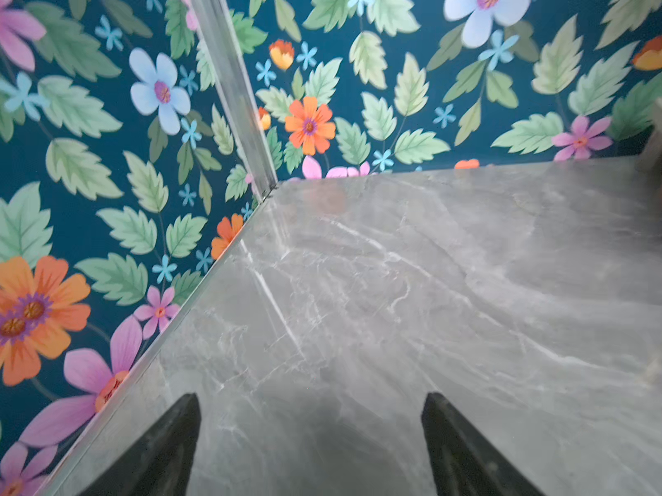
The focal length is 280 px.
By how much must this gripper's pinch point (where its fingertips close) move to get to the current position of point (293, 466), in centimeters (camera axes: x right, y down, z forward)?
(-1.9, 7.9, 7.9)

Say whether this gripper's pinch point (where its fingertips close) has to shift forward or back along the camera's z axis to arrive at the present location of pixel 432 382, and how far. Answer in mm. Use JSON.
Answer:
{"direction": "forward", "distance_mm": 103}

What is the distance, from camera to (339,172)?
51.2cm

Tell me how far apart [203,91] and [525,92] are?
0.446 metres

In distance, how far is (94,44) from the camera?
267 mm

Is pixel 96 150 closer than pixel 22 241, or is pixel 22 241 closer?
pixel 22 241

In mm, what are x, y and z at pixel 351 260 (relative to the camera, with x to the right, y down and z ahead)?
(22, 13, 313)

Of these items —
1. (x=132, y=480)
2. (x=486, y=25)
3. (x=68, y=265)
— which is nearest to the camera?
(x=132, y=480)

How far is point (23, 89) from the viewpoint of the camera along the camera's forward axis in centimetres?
21.7

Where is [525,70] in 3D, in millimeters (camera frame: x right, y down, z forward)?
(239, -205, 357)

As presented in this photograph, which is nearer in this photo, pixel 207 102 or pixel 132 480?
pixel 132 480

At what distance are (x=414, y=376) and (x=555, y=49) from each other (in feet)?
1.278

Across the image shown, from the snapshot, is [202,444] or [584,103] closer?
[202,444]

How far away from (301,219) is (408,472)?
301 millimetres

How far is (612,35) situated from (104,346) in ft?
2.091

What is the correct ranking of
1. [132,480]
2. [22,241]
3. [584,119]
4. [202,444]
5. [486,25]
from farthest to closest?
[584,119] → [486,25] → [22,241] → [202,444] → [132,480]

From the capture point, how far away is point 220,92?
0.446 metres

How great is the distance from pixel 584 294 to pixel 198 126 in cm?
48.3

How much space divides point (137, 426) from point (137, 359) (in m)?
0.135

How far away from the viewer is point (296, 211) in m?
0.420

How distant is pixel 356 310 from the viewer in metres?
0.258

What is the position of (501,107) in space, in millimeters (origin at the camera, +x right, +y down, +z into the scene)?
(226, -176, 383)

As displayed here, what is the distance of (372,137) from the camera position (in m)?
0.458

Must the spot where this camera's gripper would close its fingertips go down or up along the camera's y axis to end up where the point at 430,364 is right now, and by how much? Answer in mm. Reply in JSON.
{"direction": "down", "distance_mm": 30}

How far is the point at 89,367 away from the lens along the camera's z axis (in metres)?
0.272

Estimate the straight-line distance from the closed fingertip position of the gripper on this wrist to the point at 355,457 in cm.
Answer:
10.6

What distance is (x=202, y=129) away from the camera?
16.35 inches
